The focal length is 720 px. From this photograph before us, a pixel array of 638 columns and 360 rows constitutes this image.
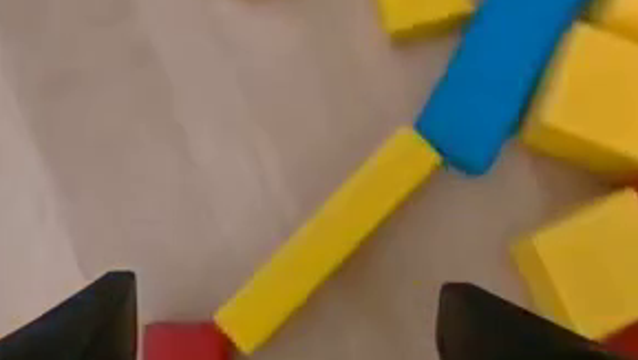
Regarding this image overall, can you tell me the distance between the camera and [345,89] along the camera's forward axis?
0.740 feet

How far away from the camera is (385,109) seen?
22.5cm

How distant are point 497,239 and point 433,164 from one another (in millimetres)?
34

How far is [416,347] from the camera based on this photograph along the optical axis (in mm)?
216

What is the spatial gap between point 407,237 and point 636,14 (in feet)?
0.28

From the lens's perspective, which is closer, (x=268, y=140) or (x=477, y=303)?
(x=477, y=303)

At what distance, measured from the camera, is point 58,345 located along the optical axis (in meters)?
0.08

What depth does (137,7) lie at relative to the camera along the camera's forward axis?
0.23 meters

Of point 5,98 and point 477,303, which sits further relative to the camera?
point 5,98

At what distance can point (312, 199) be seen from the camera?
0.726 ft

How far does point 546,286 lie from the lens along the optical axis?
19.5 cm

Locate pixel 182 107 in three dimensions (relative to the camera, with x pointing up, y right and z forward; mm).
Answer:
(23, -44, 226)

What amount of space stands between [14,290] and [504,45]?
6.60 inches

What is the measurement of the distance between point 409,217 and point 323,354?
0.05 metres

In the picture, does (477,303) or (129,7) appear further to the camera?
(129,7)

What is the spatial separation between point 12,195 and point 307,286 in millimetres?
102

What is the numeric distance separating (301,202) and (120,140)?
6.1 cm

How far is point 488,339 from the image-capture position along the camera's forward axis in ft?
0.30

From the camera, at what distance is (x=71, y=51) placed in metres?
0.23

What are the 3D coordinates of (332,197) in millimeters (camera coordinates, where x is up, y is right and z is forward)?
(-5, 3, 202)

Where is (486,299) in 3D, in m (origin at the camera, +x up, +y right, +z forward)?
(-0.016, 0.022, 0.099)
